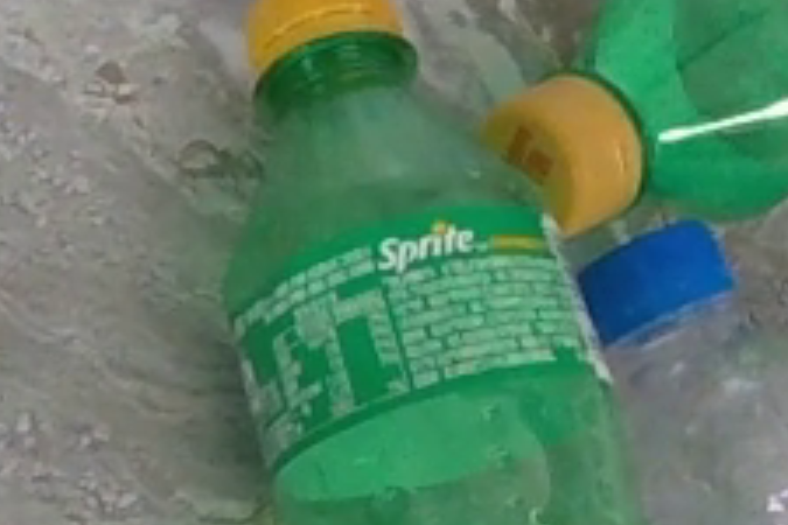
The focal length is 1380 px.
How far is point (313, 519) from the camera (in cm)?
22.3
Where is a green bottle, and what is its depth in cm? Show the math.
Location: (450, 495)
Endpoints: (268, 461), (594, 353)
Apparent size = √((594 - 268)² + (461 - 353)²) = 343 px
Actual size ≈ 5.6 cm
Depth = focal length · actual size / apparent size = 1380 · 5.6 / 343 = 22.5 cm
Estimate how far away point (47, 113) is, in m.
0.26
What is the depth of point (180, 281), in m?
0.26
